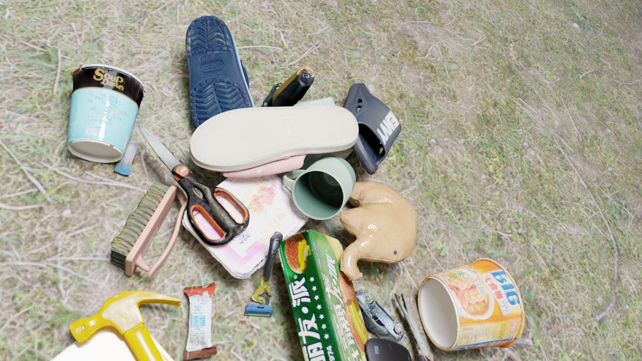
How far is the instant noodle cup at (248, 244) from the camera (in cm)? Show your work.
Edge pixels: (206, 249), (280, 178)
Actual size parallel to the image plane ≈ 16.2 cm
Size in the image = √((280 - 206)² + (249 - 178)²) = 103 px
Focal length ≈ 460 px
Depth = focal length × actual size / size in the image = 460 × 16.2 / 103 = 72.3 cm
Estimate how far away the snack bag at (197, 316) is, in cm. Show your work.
Edge pixels: (198, 286), (200, 358)
Actual size parallel to the image plane ≈ 10.2 cm
Size in the image = √((200 - 198)² + (358 - 286)²) = 72 px
Depth = focal length × actual size / size in the image = 460 × 10.2 / 72 = 65.2 cm
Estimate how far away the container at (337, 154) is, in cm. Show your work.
Edge pixels: (311, 100), (326, 157)
Actual size parallel to the image plane ≈ 10.9 cm
Size in the image = √((326 - 311)² + (157 - 100)²) = 59 px
Depth = focal length × actual size / size in the image = 460 × 10.9 / 59 = 85.0 cm
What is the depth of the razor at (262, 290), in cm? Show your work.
Edge pixels: (281, 233), (253, 316)
Actual size parallel to the image plane ≈ 12.8 cm
Size in the image = √((281 - 253)² + (316 - 233)²) = 88 px
Depth = focal length × actual size / size in the image = 460 × 12.8 / 88 = 66.9 cm
